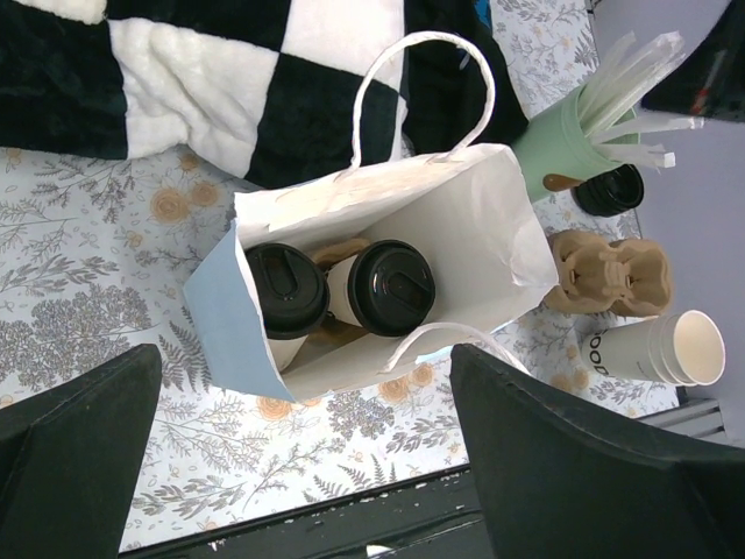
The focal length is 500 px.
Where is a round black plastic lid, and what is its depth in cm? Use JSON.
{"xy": [390, 285], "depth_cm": 44.8}
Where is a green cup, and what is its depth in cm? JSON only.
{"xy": [558, 156], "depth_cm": 60.4}
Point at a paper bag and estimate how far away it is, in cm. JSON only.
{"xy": [441, 203], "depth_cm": 43.9}
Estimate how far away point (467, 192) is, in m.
0.411
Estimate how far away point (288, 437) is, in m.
0.542
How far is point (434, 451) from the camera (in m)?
0.602
